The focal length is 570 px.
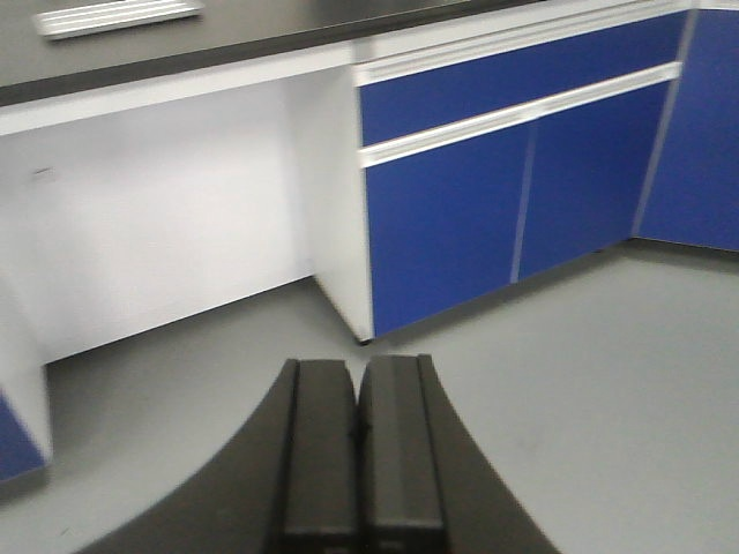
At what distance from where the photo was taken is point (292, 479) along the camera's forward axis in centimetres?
8.4

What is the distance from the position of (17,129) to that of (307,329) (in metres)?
0.824

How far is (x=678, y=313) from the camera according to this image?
4.480ft

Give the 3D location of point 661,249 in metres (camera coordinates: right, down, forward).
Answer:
(0.825, -0.007, 1.553)

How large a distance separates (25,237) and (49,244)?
0.044 m

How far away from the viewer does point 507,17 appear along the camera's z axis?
38.14 inches

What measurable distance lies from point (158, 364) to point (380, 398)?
1.340 m

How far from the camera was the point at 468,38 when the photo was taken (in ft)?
3.146

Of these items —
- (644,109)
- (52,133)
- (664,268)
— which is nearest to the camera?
(52,133)

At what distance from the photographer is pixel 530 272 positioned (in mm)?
1401

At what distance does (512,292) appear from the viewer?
1.471m

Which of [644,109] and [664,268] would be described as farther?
[664,268]

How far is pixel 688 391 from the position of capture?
1.185 metres

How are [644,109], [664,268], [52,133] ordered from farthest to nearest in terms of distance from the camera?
[664,268] → [644,109] → [52,133]

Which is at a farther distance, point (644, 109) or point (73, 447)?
point (644, 109)

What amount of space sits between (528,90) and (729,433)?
763 mm

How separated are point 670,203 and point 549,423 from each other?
0.669 meters

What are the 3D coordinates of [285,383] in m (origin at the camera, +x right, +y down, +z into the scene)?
(-0.013, 0.025, 0.107)

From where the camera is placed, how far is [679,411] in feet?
3.776

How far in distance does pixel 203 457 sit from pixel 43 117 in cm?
71.5

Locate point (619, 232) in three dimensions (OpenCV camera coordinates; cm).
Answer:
(68.3, -5.2, 148.6)

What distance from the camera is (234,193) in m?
1.298

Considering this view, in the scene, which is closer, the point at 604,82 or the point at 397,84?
the point at 397,84
